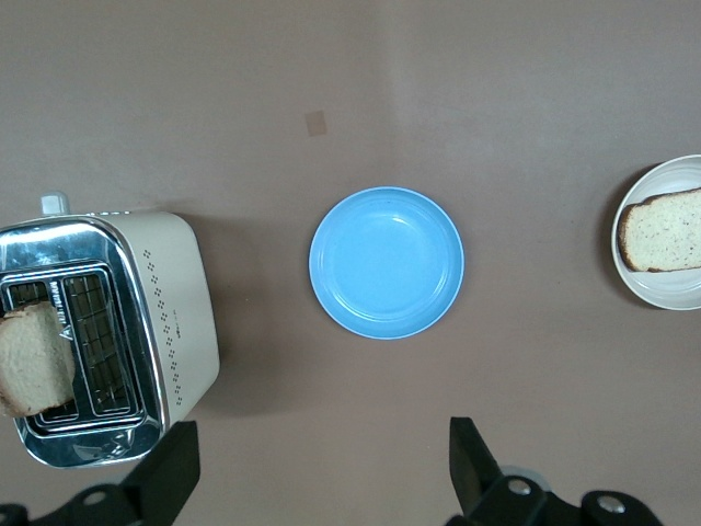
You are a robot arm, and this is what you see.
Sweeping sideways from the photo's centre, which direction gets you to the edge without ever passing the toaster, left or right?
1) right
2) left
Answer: 1) right
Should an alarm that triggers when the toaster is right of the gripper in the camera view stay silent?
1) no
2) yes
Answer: 2) yes
